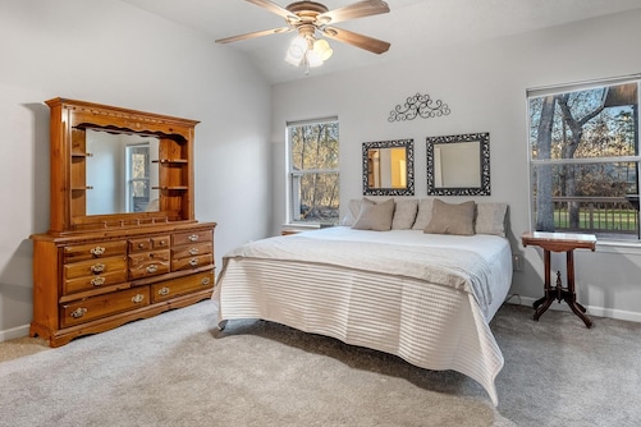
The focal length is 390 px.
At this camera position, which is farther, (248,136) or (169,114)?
(248,136)

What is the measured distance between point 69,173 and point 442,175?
11.8ft

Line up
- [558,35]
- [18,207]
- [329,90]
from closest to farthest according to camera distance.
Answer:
[18,207] < [558,35] < [329,90]

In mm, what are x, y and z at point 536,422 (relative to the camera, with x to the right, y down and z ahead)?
(1056, 1018, 1936)

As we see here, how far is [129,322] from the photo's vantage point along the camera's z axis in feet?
11.1

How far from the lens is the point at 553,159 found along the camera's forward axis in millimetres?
3833

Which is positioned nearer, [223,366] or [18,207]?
[223,366]

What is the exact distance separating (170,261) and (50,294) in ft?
3.26

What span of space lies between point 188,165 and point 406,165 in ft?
8.02

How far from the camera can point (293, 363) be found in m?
2.59

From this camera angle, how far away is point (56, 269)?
2877mm

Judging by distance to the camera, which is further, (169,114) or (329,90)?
(329,90)

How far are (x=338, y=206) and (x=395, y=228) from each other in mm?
1100

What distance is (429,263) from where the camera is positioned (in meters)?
2.33

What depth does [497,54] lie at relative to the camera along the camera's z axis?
392cm

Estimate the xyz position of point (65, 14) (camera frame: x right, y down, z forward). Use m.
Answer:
(-2.21, -1.73, 3.27)

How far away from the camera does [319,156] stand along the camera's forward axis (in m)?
5.30

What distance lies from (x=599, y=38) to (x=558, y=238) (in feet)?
6.15

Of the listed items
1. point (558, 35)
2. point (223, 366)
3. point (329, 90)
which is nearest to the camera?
point (223, 366)

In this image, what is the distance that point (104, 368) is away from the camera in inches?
99.5

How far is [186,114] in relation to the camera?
171 inches

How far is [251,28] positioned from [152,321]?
10.6 feet

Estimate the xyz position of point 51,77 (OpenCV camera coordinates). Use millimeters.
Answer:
(-2280, -1159, 3211)
